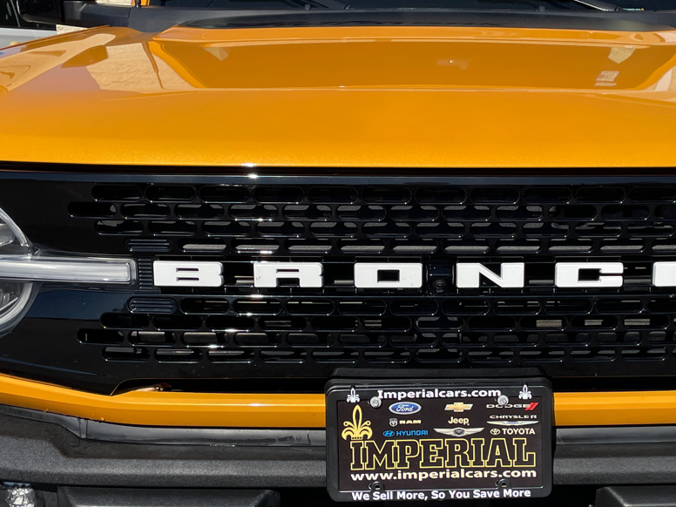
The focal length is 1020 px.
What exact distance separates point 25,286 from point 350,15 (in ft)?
3.84

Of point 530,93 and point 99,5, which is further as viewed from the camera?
point 99,5

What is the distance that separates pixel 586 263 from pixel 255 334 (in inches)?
23.9

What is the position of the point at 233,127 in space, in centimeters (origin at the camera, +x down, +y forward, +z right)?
(-22, 181, -18)

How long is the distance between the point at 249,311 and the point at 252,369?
0.11m

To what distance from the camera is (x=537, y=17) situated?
2.66 meters

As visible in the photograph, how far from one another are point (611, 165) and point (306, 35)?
99cm

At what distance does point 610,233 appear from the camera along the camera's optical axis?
1.77 meters

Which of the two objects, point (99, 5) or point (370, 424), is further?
point (99, 5)

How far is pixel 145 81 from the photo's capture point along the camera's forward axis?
208cm

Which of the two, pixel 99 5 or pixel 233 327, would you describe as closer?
pixel 233 327

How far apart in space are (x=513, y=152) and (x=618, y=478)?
2.00ft

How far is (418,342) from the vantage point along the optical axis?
1852mm

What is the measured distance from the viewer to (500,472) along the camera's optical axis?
178cm

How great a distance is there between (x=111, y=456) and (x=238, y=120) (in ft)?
2.09

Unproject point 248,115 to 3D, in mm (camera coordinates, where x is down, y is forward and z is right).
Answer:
(-243, 1839, -154)

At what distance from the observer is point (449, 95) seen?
1.86m

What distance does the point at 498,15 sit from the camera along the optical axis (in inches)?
105

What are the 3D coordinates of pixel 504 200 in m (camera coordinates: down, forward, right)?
(-0.09, 1.77, 0.29)

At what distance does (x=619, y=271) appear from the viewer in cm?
177

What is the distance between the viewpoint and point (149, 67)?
7.22 ft
